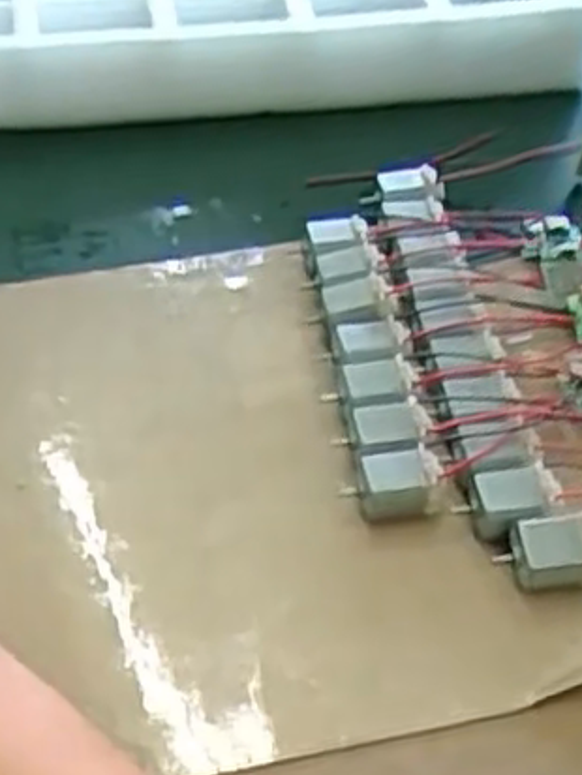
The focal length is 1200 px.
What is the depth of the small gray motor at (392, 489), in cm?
35.5
